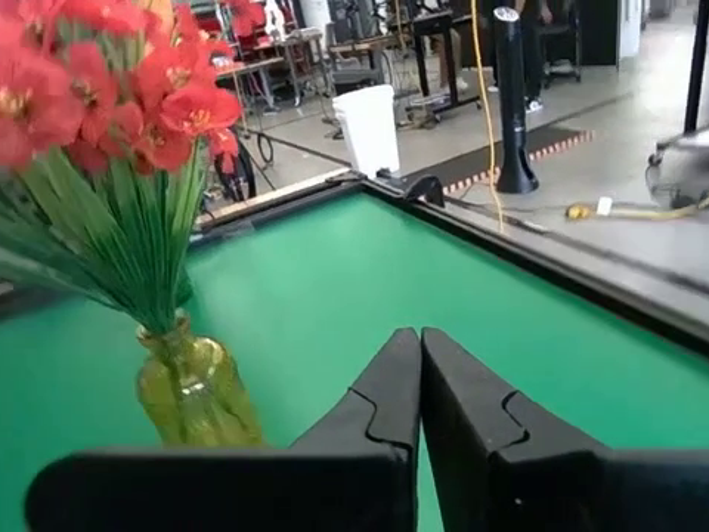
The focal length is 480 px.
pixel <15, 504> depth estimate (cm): 38.2
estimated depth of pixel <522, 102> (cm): 310.1
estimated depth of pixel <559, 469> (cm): 4.2
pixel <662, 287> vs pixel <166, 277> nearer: pixel <166, 277>
